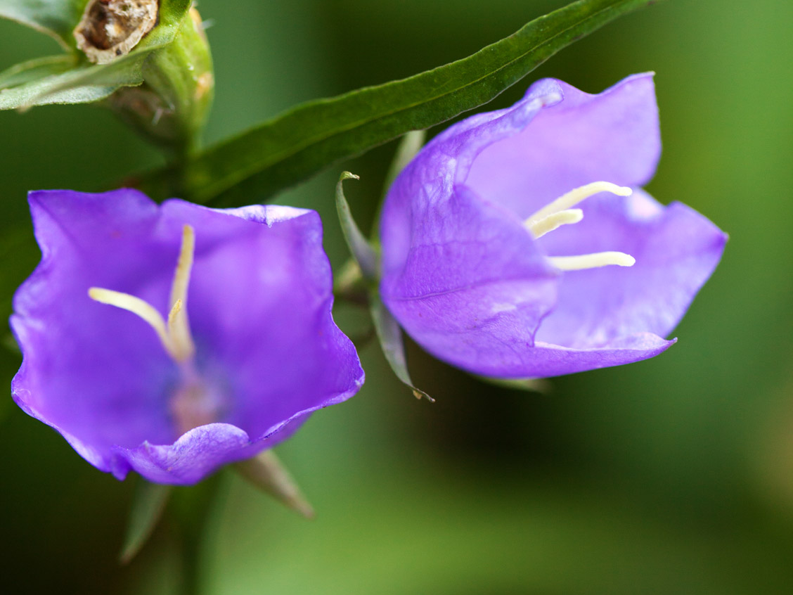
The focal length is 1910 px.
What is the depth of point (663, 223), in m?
0.187
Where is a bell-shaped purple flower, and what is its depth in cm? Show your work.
Location: (176, 330)
Opposite edges: (15, 314), (355, 349)
Size in the image = √((355 - 15)² + (349 - 314)²) = 342 px
True size ≈ 3.3 cm
Depth = focal length × true size / size in the image = 1910 × 3.3 / 342 = 18.4 cm
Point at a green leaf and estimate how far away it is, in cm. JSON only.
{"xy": [418, 95], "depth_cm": 16.7}
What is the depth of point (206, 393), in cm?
20.2
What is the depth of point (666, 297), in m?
0.185
